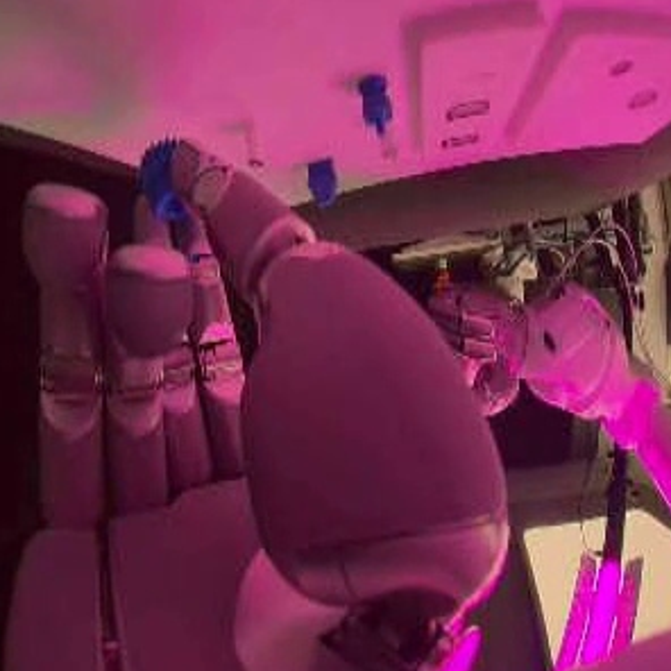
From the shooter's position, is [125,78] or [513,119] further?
[513,119]

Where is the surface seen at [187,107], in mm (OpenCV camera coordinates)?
(-64, -83, 109)

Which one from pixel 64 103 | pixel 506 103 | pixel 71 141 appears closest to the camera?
pixel 64 103

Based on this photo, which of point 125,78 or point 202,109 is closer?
point 125,78

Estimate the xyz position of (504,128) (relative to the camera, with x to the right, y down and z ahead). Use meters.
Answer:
(0.112, -0.099, 0.162)

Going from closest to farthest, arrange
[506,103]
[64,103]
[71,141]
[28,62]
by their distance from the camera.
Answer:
1. [28,62]
2. [64,103]
3. [71,141]
4. [506,103]

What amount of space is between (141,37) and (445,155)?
0.200 m

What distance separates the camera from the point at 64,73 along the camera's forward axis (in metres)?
0.062

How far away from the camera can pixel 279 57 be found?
3.78 inches

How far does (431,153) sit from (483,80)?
0.083 m

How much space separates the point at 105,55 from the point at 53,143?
0.067 metres

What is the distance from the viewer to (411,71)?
0.115m

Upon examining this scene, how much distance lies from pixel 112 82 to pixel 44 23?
1.44 inches

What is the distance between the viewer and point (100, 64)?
6.7 centimetres

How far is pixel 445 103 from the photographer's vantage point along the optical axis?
0.131 metres

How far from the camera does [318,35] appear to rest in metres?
0.089

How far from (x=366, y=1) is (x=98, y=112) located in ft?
0.379

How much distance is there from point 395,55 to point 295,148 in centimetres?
8.6

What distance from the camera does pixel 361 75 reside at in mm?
116

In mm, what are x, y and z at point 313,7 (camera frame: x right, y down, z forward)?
(-2, -85, 76)

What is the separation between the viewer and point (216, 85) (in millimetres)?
101

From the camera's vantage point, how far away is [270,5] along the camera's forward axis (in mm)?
71

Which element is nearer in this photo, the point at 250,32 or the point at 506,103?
the point at 250,32
